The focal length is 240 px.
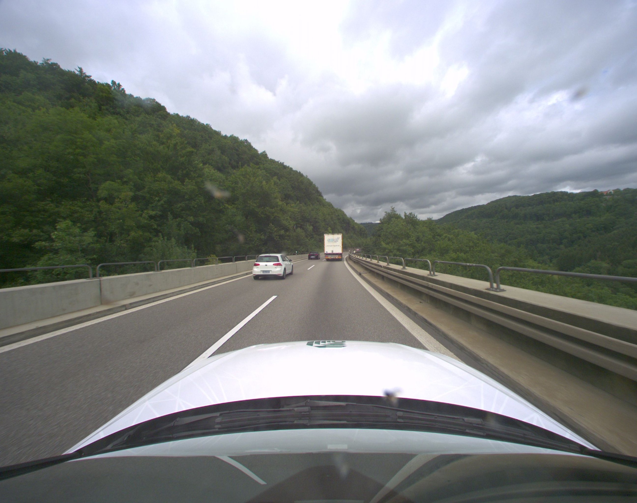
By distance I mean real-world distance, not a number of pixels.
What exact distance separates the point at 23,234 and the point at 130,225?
6.05m

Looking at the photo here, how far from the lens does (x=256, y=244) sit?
32476 mm

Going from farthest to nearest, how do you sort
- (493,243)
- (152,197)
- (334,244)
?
(493,243) > (334,244) > (152,197)

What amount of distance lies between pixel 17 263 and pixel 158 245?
34.3 ft

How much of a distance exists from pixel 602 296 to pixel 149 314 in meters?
60.9

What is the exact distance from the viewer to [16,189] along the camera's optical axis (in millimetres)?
18228

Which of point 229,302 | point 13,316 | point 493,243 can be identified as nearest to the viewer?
point 13,316

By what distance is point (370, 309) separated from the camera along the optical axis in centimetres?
610

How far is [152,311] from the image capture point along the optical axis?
6.18 meters

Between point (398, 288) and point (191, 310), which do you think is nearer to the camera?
point (191, 310)

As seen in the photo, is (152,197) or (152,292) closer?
(152,292)

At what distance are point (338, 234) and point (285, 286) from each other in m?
23.1

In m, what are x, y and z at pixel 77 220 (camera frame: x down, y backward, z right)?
(-2.62, -21.12, -21.76)

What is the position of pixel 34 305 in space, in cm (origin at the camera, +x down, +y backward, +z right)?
(116, -503, -609)

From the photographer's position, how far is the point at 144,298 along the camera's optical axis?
723 centimetres

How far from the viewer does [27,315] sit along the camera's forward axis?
192 inches

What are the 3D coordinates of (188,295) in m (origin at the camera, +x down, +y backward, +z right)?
(1.58, -8.45, -4.76)

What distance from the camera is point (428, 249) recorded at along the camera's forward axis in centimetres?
6472

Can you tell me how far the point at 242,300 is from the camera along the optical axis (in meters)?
7.45

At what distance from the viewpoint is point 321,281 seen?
11.8 meters

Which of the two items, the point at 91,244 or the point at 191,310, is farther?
the point at 91,244

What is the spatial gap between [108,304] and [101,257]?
19277 millimetres

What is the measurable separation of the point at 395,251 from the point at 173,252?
39.0 meters
